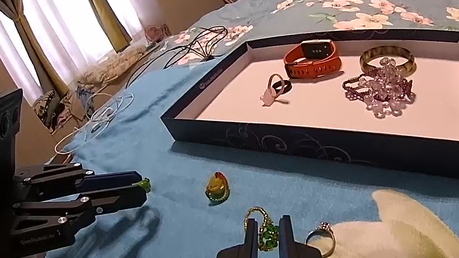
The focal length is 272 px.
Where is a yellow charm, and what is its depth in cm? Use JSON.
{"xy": [217, 187], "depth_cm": 20.7}
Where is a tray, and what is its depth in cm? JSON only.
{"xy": [331, 145], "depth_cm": 18.4}
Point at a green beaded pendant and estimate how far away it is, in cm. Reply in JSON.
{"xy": [268, 234], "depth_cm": 12.8}
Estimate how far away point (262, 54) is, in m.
0.37
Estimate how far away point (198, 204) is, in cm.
21.0
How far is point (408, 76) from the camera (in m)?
0.24
